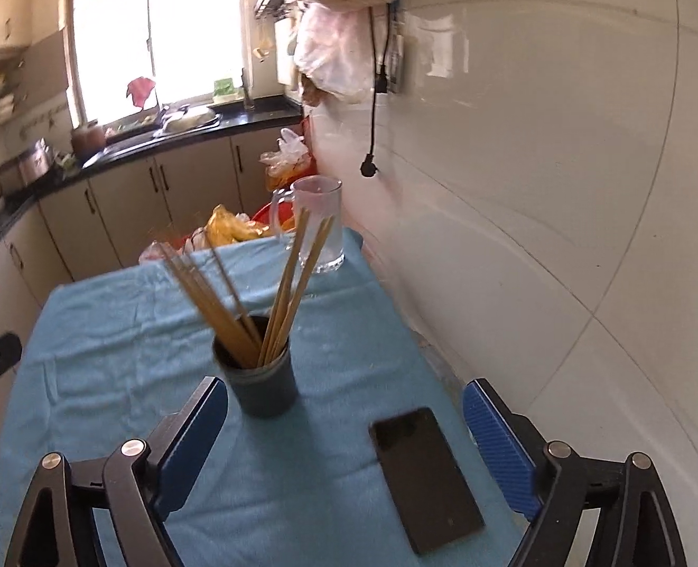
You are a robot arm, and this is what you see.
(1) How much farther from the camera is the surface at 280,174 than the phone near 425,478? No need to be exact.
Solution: About 96 cm.
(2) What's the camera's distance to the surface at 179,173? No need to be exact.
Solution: About 129 cm.
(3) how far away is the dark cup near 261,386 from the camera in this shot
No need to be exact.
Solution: About 30 cm.
